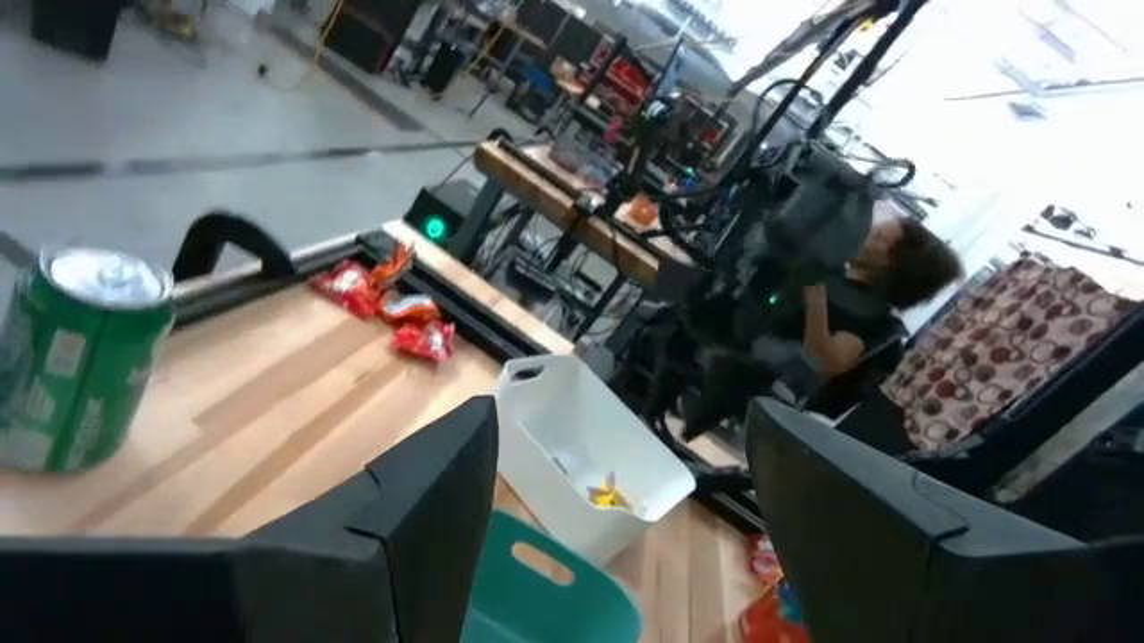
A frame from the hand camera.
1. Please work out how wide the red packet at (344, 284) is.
About 7 cm.
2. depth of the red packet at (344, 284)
Somewhere near 63 cm.
